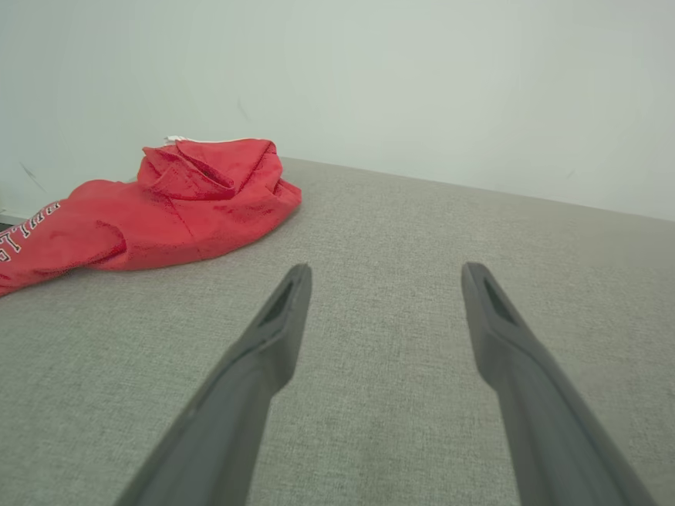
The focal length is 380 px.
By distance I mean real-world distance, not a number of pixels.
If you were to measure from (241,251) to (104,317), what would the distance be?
10.2cm

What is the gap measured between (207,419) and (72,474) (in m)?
0.172

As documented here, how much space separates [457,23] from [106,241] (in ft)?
1.813

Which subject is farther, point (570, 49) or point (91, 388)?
point (570, 49)

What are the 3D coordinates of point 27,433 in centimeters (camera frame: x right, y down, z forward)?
(-15.4, 9.0, 19.4)

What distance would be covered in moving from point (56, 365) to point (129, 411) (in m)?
0.058

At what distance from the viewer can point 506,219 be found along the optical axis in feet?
1.263

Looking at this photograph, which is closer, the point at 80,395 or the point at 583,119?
the point at 80,395

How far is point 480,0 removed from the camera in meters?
0.528

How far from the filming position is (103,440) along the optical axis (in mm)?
192

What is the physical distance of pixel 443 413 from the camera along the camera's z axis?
20.0 cm

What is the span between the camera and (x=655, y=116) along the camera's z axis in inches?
21.44

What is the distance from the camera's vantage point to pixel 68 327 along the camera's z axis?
0.245 meters

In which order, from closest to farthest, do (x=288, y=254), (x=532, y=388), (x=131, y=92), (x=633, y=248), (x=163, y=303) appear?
1. (x=532, y=388)
2. (x=163, y=303)
3. (x=288, y=254)
4. (x=633, y=248)
5. (x=131, y=92)

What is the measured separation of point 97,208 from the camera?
28.7cm

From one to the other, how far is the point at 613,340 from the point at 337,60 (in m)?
0.557

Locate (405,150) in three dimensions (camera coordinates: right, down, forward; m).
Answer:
(0.122, -0.182, 0.654)

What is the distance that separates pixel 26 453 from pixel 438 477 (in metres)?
0.202

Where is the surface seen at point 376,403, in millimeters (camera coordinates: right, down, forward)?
(22, 84, 206)

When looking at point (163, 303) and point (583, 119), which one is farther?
point (583, 119)

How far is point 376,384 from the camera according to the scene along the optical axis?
0.214m

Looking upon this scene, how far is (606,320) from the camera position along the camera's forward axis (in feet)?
0.834

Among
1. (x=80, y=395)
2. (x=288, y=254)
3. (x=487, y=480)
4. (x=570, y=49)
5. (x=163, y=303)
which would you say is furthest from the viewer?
(x=570, y=49)
